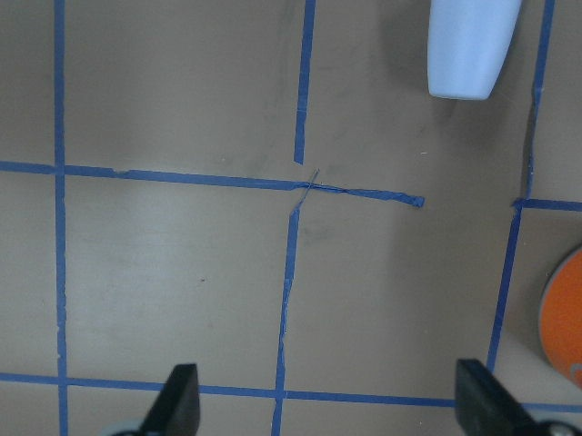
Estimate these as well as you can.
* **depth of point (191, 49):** 414 millimetres.
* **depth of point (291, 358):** 477 millimetres.
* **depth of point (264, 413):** 489 millimetres.
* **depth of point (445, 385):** 487 millimetres.
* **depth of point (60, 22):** 406 millimetres.
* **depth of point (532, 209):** 452 millimetres.
